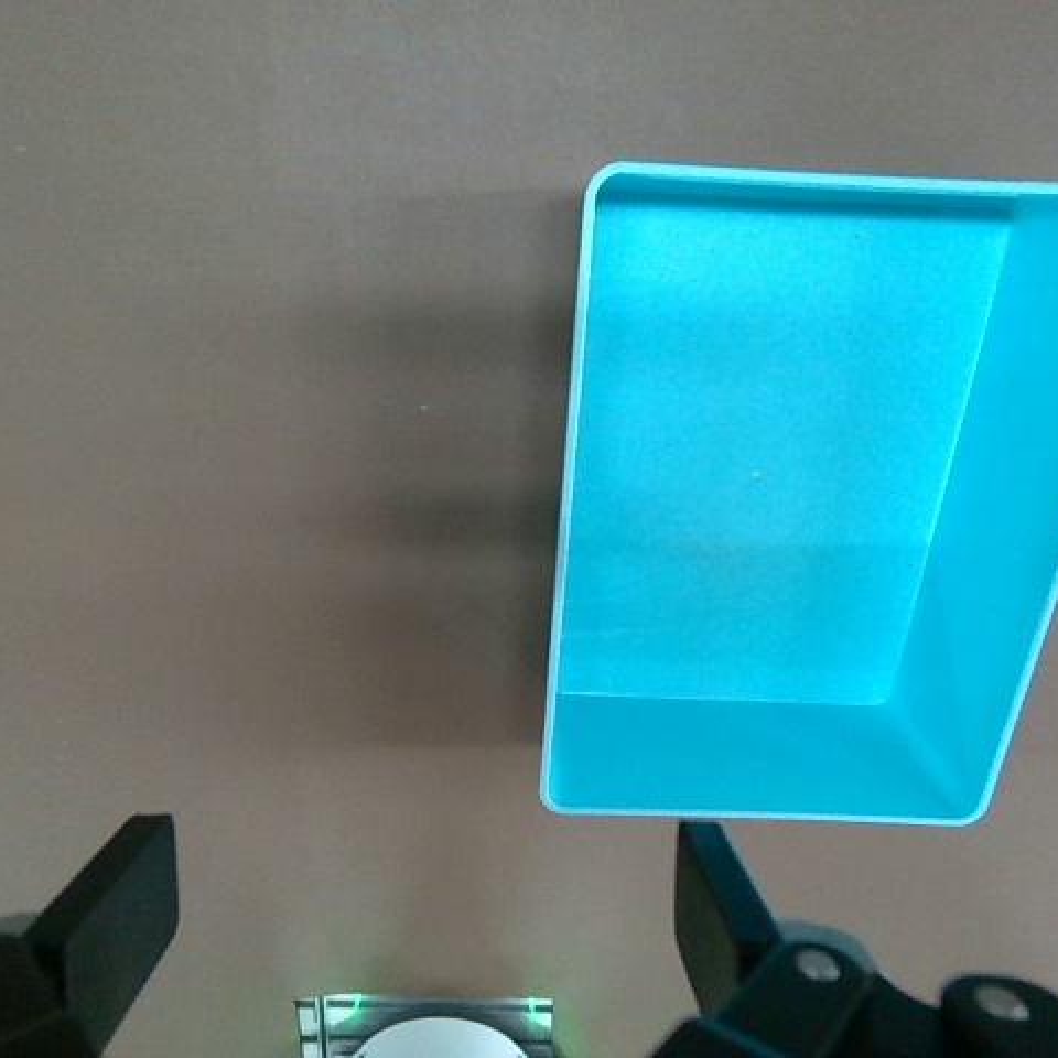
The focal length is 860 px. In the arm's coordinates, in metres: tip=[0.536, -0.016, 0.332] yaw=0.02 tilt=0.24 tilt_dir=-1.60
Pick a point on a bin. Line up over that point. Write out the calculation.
Bin: pixel (783, 488)
Going straight down, the gripper lands at: (470, 430)
Error right in the image ≈ 0.178 m
Error up in the image ≈ -0.037 m
Image right, in the arm's axes = (cos(yaw), sin(yaw)) = (cos(0.02), sin(0.02)) = (1.000, 0.020)
Image up, in the arm's axes = (-sin(yaw), cos(yaw)) = (-0.020, 1.000)
Move = error right · image right + error up · image up = 0.178 · (1.000, 0.020) + (-0.037) · (-0.020, 1.000) = (0.179, -0.033) m
Target = tip + move = (0.536, -0.016) + (0.179, -0.033) = (0.715, -0.049) m
Length of the move = √(0.179² + (-0.033)²) = 0.182 m
Lined up already (within 0.02 m)? 0.182 ≥ 0.02, so no
